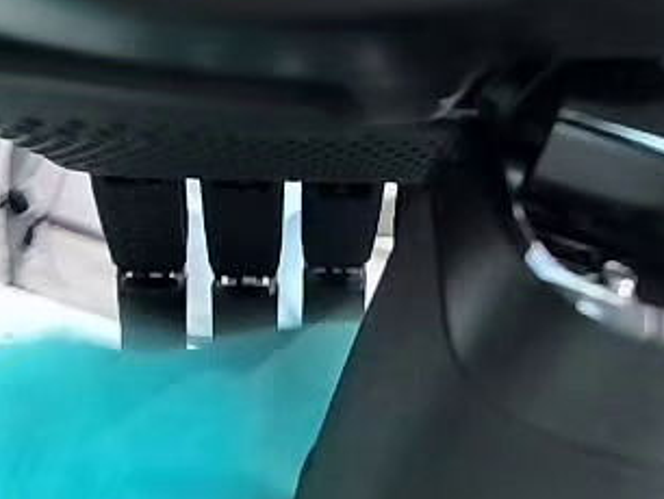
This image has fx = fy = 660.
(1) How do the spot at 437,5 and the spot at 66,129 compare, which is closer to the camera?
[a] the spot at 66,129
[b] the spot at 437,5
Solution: b
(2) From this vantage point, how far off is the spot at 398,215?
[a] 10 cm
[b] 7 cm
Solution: b
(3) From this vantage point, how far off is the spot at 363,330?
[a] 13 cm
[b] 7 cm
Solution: b
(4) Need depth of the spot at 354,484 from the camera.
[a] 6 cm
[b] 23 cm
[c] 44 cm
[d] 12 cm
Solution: a
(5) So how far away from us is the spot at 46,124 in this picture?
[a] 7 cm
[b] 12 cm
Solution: a
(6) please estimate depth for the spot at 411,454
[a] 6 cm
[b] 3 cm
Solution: a
